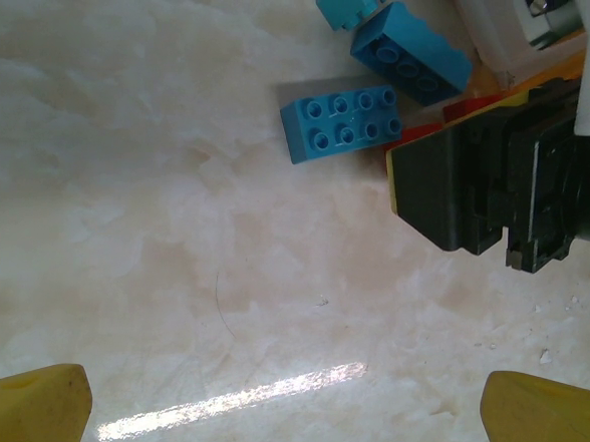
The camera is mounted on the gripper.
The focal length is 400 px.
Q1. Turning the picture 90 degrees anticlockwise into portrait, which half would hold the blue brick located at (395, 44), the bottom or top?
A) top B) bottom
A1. A

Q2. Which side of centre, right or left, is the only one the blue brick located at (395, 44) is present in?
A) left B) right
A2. B

